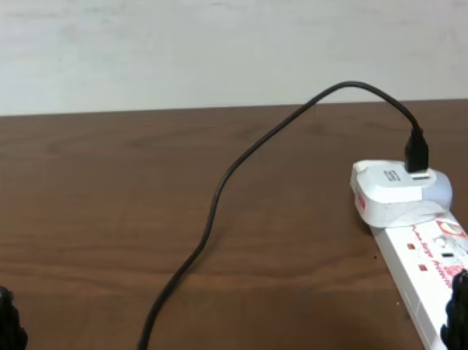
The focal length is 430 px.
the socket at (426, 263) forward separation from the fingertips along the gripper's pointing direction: 0.174m.
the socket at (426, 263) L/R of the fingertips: Right.
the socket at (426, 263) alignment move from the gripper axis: 0.140m to the right, then 0.109m down.
